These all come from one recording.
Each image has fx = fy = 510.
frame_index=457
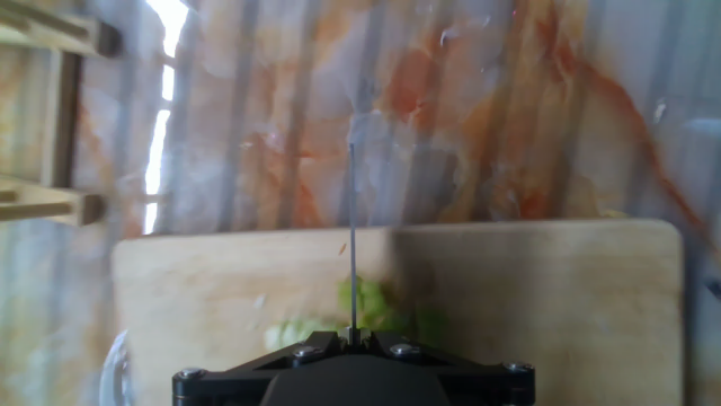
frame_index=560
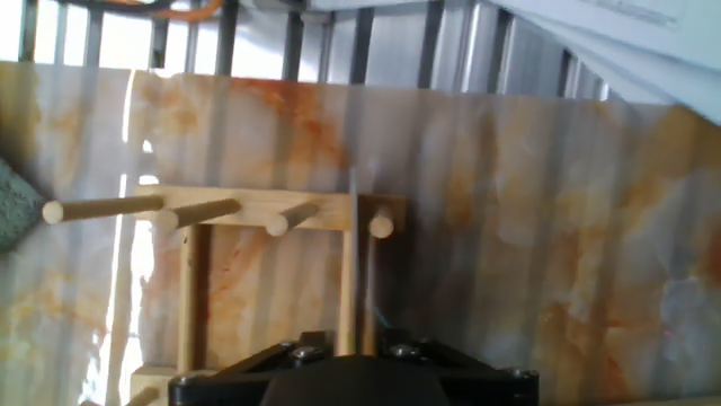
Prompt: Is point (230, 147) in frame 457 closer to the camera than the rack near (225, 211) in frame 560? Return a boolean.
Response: false

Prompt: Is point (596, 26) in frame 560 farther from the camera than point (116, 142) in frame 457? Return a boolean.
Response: false

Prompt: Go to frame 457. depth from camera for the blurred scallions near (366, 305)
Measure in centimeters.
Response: about 28.2 cm

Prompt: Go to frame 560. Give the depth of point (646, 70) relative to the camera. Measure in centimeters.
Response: about 28.5 cm

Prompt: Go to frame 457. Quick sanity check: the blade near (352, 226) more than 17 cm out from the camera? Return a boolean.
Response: true

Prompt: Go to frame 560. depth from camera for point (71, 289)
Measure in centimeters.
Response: about 31.3 cm

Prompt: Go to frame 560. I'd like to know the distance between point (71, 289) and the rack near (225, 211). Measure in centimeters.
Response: about 13.2 cm

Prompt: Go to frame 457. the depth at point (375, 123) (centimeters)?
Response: about 29.5 cm

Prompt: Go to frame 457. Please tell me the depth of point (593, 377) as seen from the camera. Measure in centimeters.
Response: about 26.5 cm

